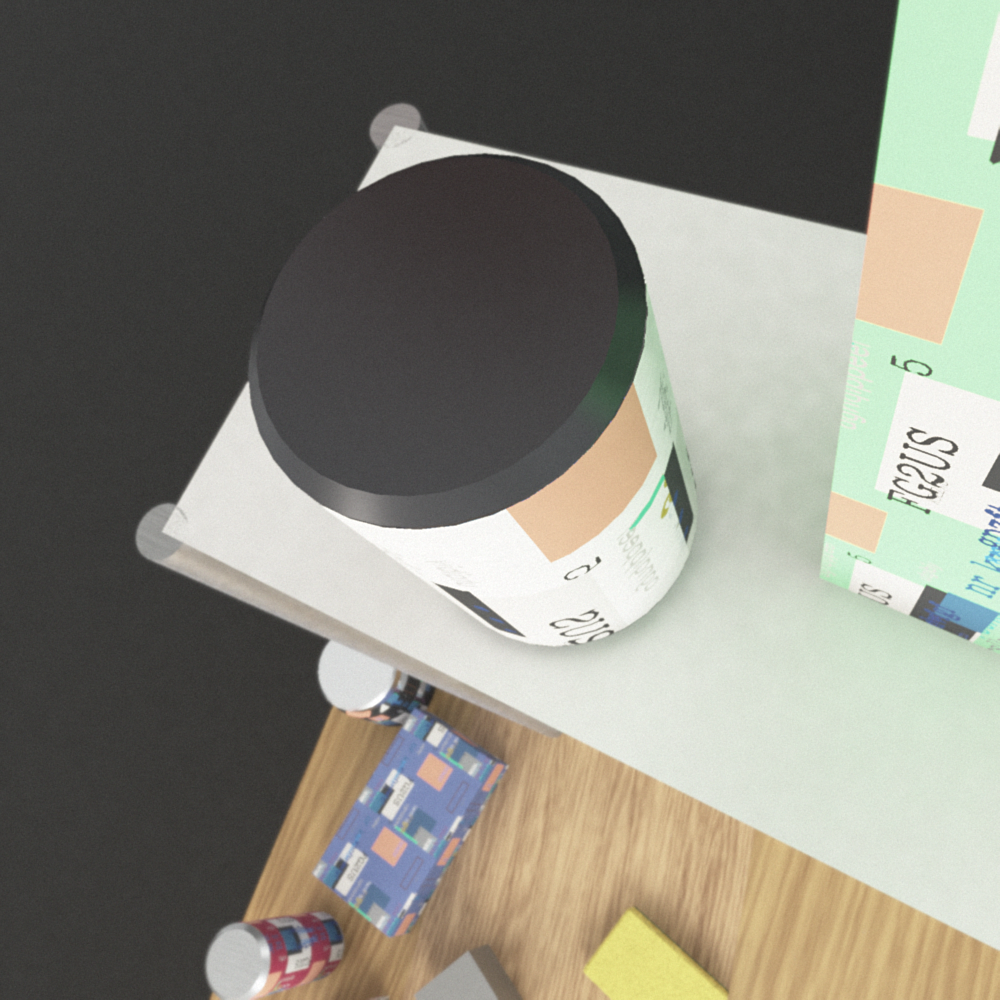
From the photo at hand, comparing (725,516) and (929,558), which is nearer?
(929,558)

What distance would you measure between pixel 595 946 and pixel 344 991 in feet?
0.71

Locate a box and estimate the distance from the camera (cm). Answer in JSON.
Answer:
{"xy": [409, 822], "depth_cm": 76.2}

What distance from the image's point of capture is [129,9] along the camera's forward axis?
2.37 metres

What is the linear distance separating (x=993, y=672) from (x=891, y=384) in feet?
0.40

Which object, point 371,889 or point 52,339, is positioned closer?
point 371,889

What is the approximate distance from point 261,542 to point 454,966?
54.6 cm

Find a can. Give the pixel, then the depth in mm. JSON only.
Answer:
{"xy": [273, 955], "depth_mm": 677}

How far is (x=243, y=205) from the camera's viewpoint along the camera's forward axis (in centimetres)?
202.5

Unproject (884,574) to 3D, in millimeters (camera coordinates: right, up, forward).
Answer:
(85, -17, 206)

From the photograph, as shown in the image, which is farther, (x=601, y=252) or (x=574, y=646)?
(x=574, y=646)

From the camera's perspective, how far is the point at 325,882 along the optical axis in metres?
0.76

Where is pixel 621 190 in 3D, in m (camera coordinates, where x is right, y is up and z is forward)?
(0.038, 0.097, 0.290)

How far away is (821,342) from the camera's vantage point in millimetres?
255

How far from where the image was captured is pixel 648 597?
230mm

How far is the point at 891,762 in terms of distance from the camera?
8.51 inches

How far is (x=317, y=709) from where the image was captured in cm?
158.2

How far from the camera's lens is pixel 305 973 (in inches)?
28.58

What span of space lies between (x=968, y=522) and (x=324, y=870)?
71.7 cm
